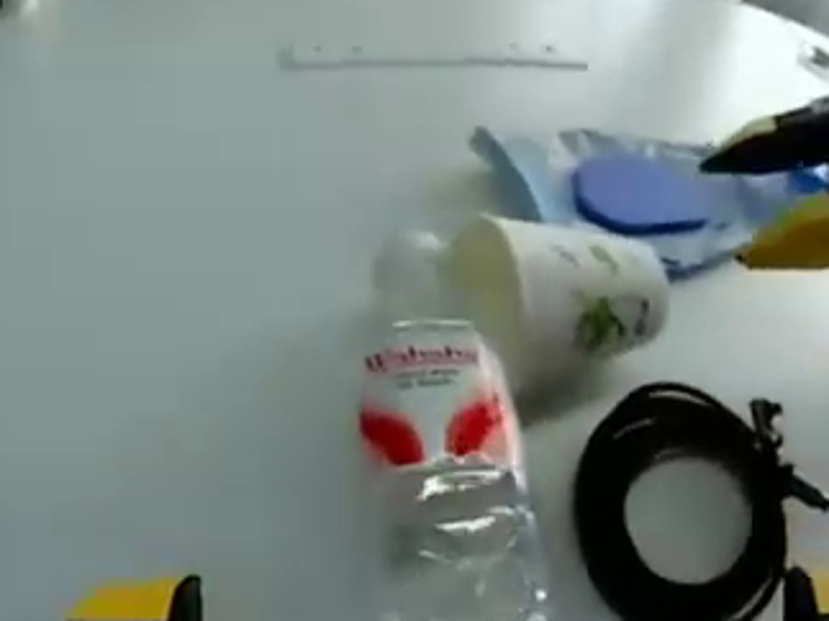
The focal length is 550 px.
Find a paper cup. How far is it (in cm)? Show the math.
Position in the image: (563, 298)
Edges: (534, 225), (593, 359)
Apparent span = sqrt((593 - 534)**2 + (359 - 225)**2) = 146 px
True span ~ 5.7 cm
Distance = focal length * true span / apparent span = 550 * 5.7 / 146 = 21.5 cm
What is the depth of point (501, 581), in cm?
14.3
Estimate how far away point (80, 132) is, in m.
0.296
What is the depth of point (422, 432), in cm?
15.5
